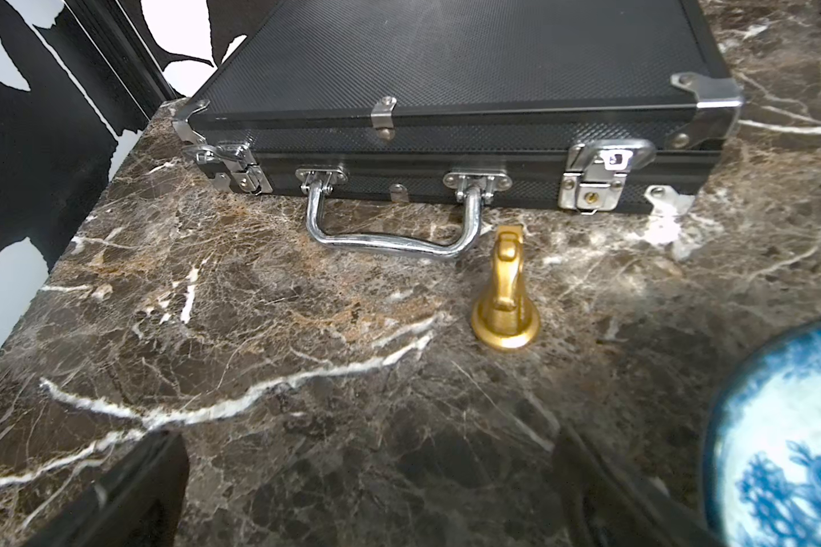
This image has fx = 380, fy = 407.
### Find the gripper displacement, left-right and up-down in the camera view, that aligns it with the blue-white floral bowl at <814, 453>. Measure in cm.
It needs 13.5 centimeters to the right and 2.1 centimeters down.

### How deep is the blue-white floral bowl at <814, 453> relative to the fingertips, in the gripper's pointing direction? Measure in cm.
1.3 centimeters along the approach axis.

